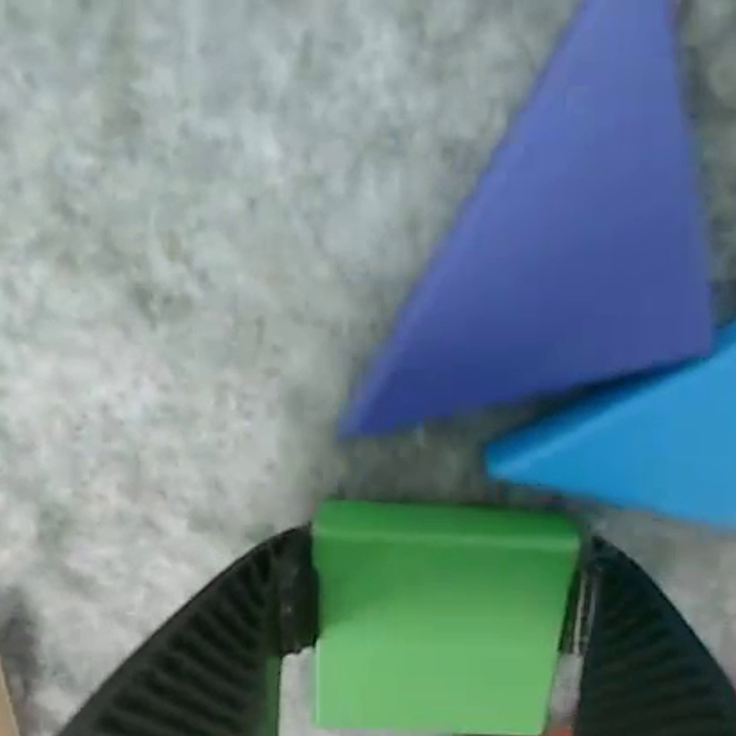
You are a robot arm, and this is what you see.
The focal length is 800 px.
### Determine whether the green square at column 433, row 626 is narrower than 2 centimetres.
No

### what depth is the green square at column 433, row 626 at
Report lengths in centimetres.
Roughly 11.2 centimetres

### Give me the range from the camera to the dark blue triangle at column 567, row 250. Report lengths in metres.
Roughly 0.092 metres

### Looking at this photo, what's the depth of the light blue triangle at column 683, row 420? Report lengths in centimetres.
Roughly 10.2 centimetres

